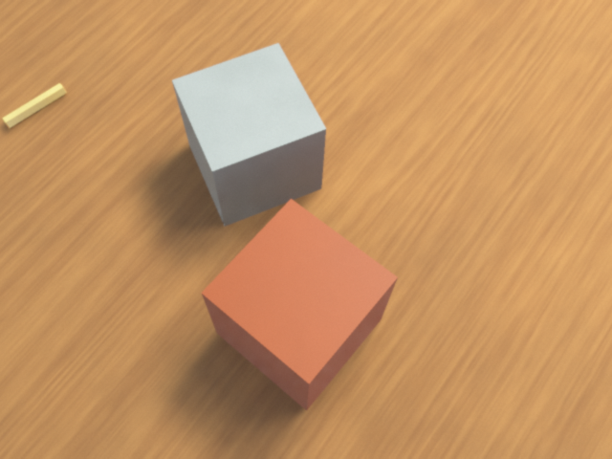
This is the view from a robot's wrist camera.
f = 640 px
1. Please compute the straight-line distance between the spot at pixel (x=262, y=186) and the cube near (x=298, y=301).
73mm
2. From the camera, how far is the cube near (x=298, y=301)?
238mm
3. The block near (x=252, y=133) — depth?
271mm
4. camera to the spot at pixel (x=262, y=186) distance pls
292mm
5. Along the viewing direction, how far away is the spot at pixel (x=197, y=382)?
277mm
